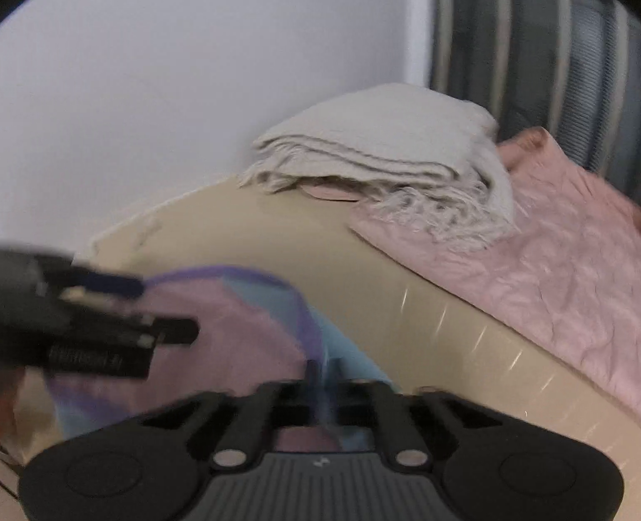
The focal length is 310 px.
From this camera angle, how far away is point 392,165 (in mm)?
303

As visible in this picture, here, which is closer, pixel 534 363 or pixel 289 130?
pixel 534 363

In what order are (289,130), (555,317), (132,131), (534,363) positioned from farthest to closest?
1. (289,130)
2. (132,131)
3. (555,317)
4. (534,363)

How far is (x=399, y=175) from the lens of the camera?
11.93 inches

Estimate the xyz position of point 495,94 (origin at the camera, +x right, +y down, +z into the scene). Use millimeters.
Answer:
(368, -367, 519)

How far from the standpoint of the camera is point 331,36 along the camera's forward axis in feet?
1.533

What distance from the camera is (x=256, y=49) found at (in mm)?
378

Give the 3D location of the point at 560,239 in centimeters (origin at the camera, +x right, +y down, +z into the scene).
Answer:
(29.7, -3.5, 30.0)

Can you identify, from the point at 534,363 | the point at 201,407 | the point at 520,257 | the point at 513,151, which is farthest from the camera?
the point at 513,151

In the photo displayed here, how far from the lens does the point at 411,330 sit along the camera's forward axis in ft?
0.645

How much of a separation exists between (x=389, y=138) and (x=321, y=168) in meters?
0.085

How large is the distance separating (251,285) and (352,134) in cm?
21.5

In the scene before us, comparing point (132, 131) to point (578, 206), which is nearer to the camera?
point (132, 131)

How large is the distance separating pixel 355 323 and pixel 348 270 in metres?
0.061

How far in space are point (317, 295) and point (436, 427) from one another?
16.4 cm

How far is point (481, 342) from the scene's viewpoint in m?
0.186

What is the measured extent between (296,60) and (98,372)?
516mm

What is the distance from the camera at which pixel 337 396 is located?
0.094 metres

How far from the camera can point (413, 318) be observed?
20.6 centimetres

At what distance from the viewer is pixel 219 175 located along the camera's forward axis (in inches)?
16.95

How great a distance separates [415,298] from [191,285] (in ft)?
0.569

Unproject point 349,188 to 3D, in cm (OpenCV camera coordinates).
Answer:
(3.5, -8.8, 37.0)

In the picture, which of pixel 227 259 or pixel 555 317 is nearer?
pixel 555 317
